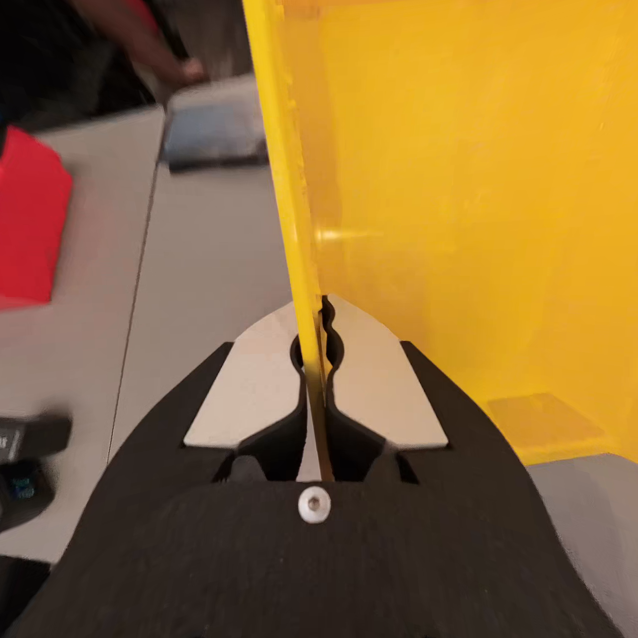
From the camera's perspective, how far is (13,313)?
1.529ft

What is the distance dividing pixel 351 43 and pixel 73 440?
1.781 ft

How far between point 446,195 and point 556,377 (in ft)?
0.560

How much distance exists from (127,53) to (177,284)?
95.5 centimetres

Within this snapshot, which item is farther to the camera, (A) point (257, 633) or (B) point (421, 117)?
(B) point (421, 117)

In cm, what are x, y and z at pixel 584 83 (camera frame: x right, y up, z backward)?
(15.6, 13.7, -15.6)

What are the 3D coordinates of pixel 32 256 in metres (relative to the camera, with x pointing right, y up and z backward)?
(-0.465, 0.101, -0.434)

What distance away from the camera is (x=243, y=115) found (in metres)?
0.404

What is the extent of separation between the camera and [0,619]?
1.597 feet

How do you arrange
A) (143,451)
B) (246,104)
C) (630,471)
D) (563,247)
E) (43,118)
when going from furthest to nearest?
(43,118)
(246,104)
(630,471)
(563,247)
(143,451)

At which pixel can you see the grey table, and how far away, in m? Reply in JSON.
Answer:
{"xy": [193, 276], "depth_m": 0.380}

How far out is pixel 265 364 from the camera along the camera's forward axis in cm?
8.5

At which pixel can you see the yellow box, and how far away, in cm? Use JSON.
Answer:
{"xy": [466, 207], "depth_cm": 17.5}

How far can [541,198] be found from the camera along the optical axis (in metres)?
0.176

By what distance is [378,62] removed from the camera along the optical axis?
14.8 cm

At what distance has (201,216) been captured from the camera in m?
0.404

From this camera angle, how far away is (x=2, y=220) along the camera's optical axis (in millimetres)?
396

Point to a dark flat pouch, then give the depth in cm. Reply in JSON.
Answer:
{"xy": [210, 138], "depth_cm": 40.4}
